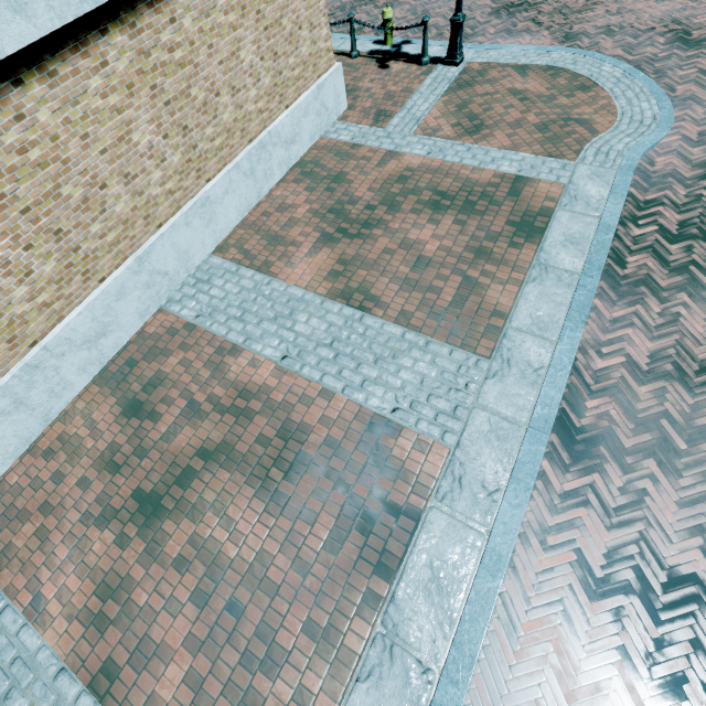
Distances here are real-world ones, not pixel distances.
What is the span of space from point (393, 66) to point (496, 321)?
25.8 ft

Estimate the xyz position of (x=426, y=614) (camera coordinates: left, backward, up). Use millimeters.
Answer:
(-693, -3334, -2474)

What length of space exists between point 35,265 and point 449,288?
17.4ft

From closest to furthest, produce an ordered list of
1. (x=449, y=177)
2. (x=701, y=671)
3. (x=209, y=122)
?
(x=701, y=671) < (x=209, y=122) < (x=449, y=177)

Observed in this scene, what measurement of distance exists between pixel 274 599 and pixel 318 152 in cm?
770

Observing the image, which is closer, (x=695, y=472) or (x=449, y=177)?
(x=695, y=472)

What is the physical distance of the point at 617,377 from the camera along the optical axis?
4352 mm

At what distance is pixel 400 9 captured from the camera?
10.8 meters

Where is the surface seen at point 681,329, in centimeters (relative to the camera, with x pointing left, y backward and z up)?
(-423, -455, 31)

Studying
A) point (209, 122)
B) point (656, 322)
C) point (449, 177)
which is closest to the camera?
point (656, 322)

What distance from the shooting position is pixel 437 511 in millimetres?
3754

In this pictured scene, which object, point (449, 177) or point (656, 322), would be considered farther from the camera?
point (449, 177)

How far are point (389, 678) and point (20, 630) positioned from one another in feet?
12.7

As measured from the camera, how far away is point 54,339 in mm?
4602

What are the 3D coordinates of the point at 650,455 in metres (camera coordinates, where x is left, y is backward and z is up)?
(-3.27, -3.89, -1.12)

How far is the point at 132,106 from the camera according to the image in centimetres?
448

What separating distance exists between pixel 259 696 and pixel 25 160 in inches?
231

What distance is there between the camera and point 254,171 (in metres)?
6.45

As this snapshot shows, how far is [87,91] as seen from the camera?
4.03 metres

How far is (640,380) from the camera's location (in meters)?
4.30

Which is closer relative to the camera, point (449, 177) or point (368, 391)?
point (368, 391)

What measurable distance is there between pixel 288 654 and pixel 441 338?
385cm

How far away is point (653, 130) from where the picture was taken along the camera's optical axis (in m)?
6.41
